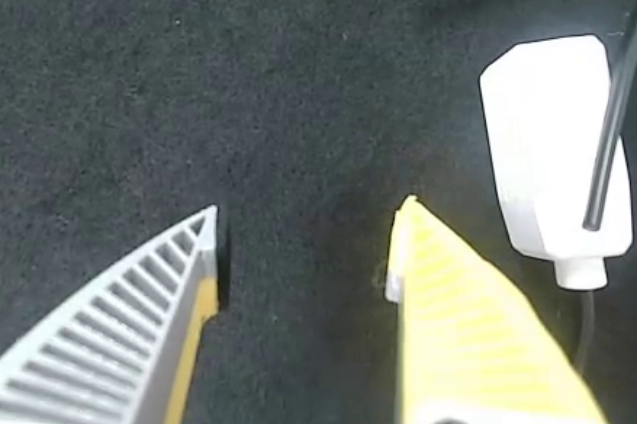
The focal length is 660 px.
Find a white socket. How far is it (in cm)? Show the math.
Pixel: (550, 150)
Opposite edges: (539, 40), (579, 290)
Size in the image = √((579 - 539)² + (290 - 40)²) = 253 px
Actual size ≈ 5.7 cm
Distance from the camera = focal length · actual size / size in the image = 660 · 5.7 / 253 = 14.9 cm
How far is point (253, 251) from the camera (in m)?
0.168
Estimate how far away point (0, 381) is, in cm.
8.3
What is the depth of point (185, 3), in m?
0.179
